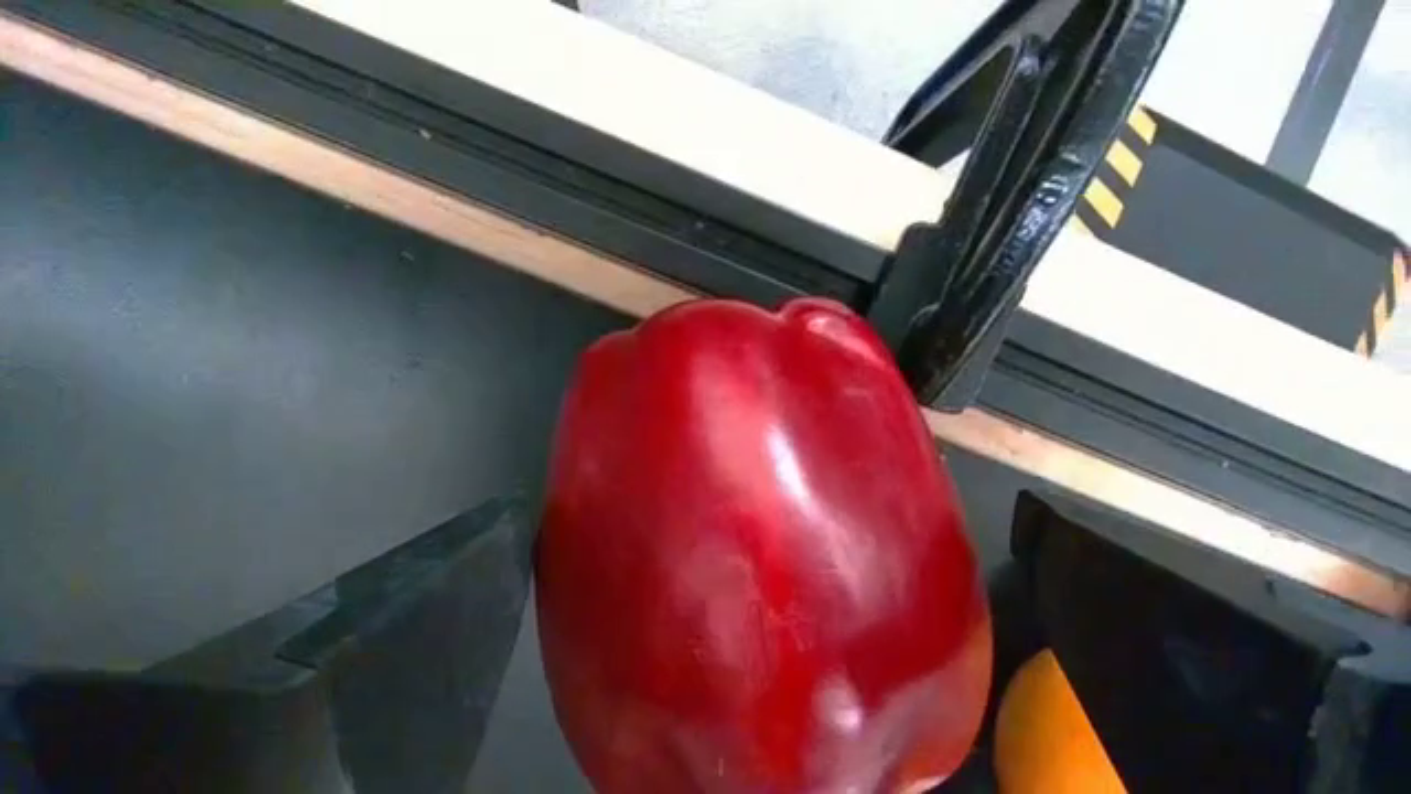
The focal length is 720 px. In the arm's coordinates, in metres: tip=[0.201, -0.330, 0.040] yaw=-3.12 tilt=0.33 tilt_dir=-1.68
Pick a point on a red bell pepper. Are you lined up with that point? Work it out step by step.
Red bell pepper: pixel (766, 616)
Going straight down, the gripper lands at: (787, 519)
Error right in the picture ≈ -0.006 m
Error up in the picture ≈ -0.008 m
Picture right, in the arm's axes = (cos(yaw), sin(yaw)) = (cos(-3.12), sin(-3.12)) = (-1.000, -0.022)
Picture up, in the arm's axes = (-sin(yaw), cos(yaw)) = (0.022, -1.000)
Move = error right × picture right + error up × picture up = -0.006 × (-1.000, -0.022) + (-0.008) × (0.022, -1.000) = (0.006, 0.008) m
Goal = tip + move = (0.201, -0.330) + (0.006, 0.008) = (0.207, -0.322) m
Length of the move = √(0.006² + 0.008²) = 0.010 m
Lined up (within 0.02 m)? 0.010 < 0.02, so yes
